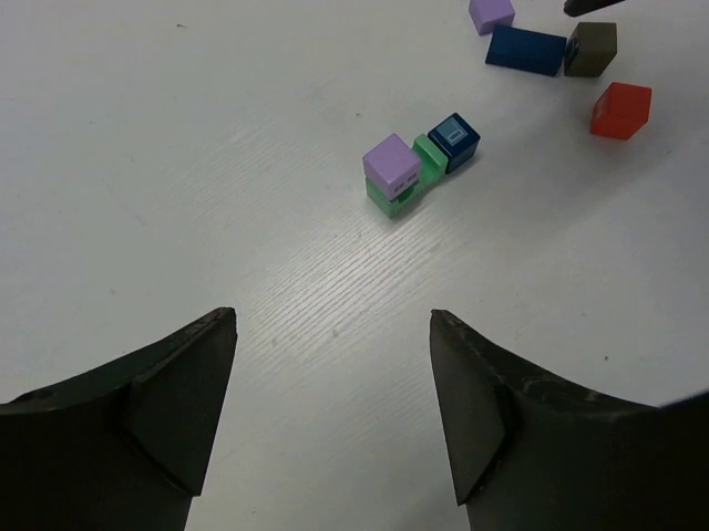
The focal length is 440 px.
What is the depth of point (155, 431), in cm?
8.9
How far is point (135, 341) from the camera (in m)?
0.353
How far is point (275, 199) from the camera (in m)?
0.367
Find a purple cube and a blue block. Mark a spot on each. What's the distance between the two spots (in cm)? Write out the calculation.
Purple cube: pixel (392, 165), depth ≈ 29.9 cm
Blue block: pixel (517, 49), depth ≈ 35.9 cm
Difference across the image ≈ 15.8 cm
Depth difference = 35.9 − 29.9 = 6.0 cm
Distance = √(difference across the image² + depth difference²) = √(15.8² + 6.0²) = 16.9 cm
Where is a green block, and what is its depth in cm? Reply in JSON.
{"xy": [434, 163], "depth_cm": 33.1}
